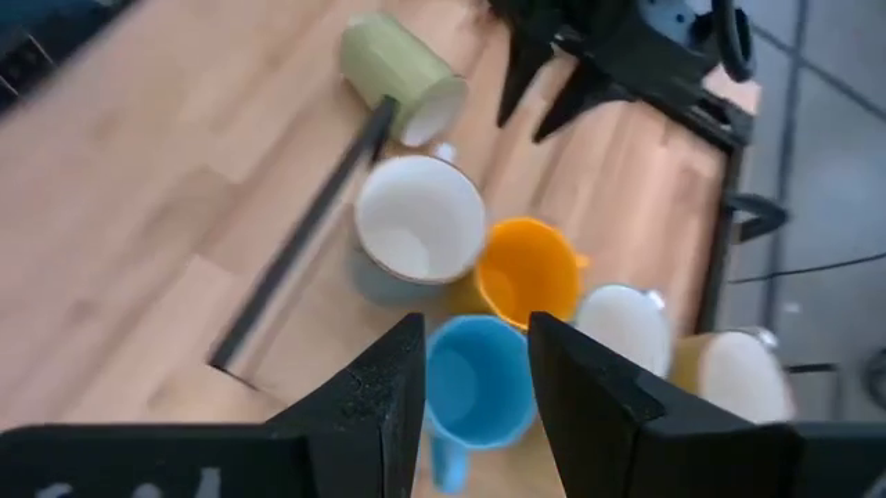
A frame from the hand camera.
In pixel coordinates, is x of the blue mug at [481, 400] minus x of the white mug at [619, 317] negative or positive?
A: negative
B: positive
Answer: A: negative
To tap the white mug at [619, 317] on the edge nearest to the gripper, which edge should the gripper aim for, left or right as seen by the camera?
A: left
B: right
Answer: A: left
